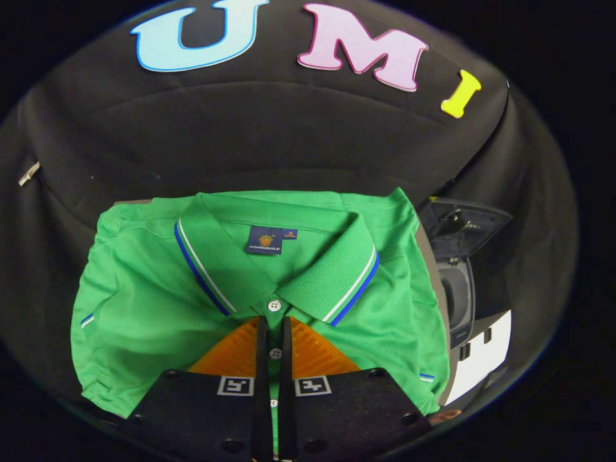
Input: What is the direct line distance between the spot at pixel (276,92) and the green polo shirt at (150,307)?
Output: Just about 22.9 inches.
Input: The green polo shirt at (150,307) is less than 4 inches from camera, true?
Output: no
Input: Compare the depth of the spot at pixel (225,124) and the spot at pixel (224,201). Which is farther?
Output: Farther: the spot at pixel (225,124)
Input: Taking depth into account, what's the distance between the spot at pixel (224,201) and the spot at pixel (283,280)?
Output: The distance is about 4.4 inches.
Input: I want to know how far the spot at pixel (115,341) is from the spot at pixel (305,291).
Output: My estimate is 7.2 inches.
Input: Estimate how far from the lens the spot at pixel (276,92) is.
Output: Around 17.0 inches.
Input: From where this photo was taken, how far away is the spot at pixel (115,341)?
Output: It's about 3.8 inches away.
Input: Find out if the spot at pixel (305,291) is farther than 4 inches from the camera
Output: yes
